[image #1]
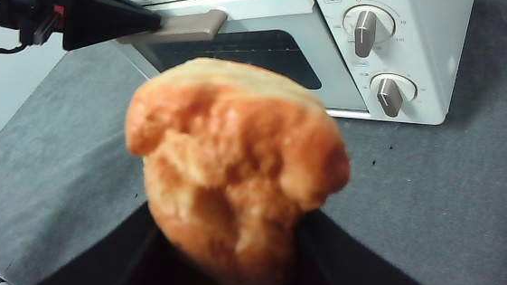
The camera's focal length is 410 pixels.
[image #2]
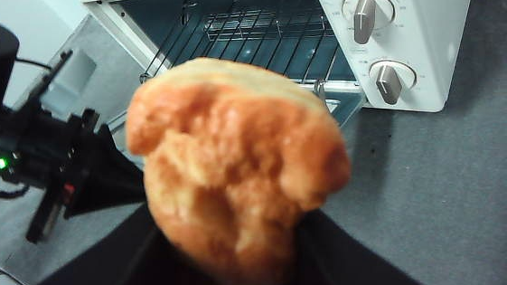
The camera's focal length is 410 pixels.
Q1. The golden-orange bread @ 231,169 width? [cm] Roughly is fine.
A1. 4

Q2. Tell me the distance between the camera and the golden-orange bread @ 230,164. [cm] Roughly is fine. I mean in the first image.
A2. 8

